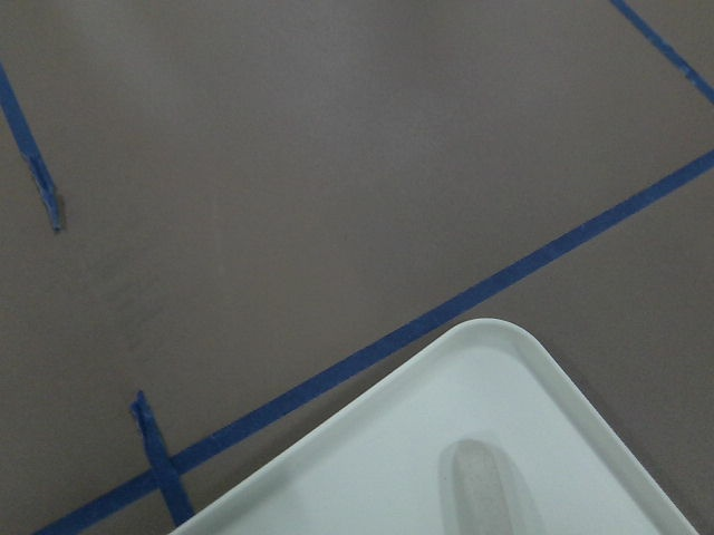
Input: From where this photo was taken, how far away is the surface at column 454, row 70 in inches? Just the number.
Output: 13.2
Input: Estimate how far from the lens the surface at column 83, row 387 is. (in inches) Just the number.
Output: 10.1
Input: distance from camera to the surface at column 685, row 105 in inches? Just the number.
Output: 13.2
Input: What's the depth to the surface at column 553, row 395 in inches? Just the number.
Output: 10.4
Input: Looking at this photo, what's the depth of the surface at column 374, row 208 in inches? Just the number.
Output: 11.7
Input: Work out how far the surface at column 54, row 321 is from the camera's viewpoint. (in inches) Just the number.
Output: 10.6
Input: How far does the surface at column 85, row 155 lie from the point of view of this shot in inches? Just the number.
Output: 11.9
